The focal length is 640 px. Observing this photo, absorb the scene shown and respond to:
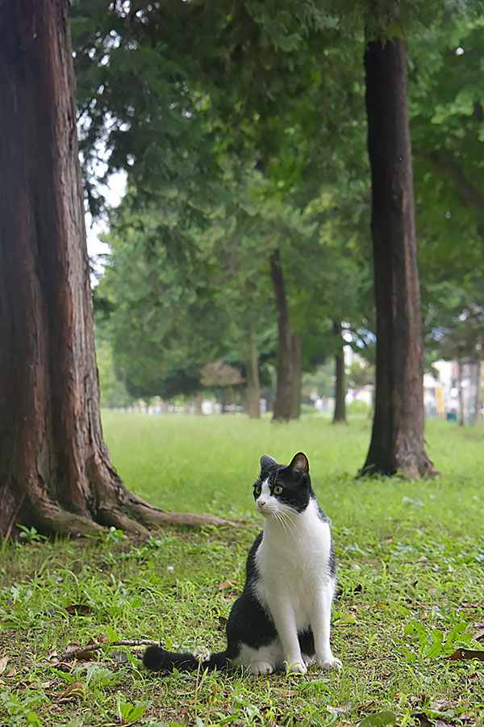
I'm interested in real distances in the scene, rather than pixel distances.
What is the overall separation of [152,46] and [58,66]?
3.23 metres

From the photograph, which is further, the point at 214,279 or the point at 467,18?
the point at 214,279

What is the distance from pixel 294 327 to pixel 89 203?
15.8m

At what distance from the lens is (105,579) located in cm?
465

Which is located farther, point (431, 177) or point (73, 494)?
point (431, 177)

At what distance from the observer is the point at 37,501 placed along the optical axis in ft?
18.4

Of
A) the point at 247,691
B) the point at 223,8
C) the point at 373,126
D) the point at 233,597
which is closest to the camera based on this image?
the point at 247,691

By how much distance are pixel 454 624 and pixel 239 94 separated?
8275mm

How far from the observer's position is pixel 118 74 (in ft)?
27.2

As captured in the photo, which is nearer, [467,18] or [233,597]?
[233,597]

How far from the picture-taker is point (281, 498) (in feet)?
9.77

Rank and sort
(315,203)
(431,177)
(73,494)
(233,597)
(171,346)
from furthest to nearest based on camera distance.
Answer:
(171,346)
(315,203)
(431,177)
(73,494)
(233,597)

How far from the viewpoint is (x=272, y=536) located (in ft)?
10.1

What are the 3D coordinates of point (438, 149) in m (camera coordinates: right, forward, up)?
(4.25, 13.88, 4.63)

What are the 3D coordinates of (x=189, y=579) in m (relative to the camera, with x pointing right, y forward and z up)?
(-0.38, 4.64, -1.56)

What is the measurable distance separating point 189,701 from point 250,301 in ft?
73.1

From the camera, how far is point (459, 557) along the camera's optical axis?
5.19m

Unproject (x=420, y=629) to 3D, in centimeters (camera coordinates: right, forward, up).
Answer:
(96, 344, -142)

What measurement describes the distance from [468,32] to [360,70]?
2.10 metres

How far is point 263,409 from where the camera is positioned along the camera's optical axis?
213ft

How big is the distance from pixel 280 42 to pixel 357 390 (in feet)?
146

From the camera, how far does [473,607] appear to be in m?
4.08

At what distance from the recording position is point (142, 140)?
880cm
